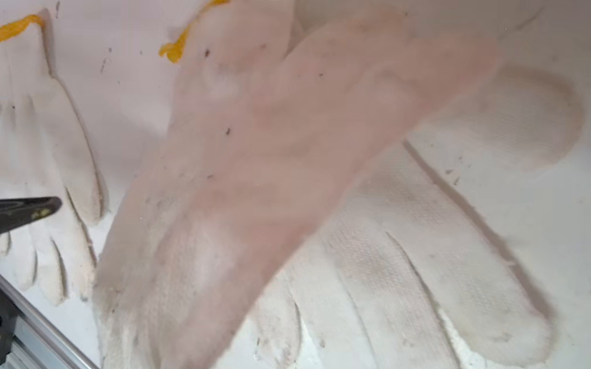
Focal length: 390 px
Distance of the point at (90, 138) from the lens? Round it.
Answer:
Roughly 10 inches from the viewpoint.
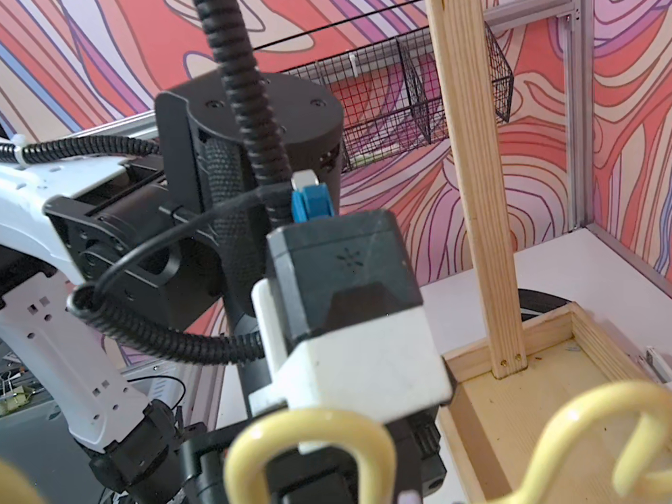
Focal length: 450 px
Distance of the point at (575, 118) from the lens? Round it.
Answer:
Roughly 30 inches from the viewpoint.
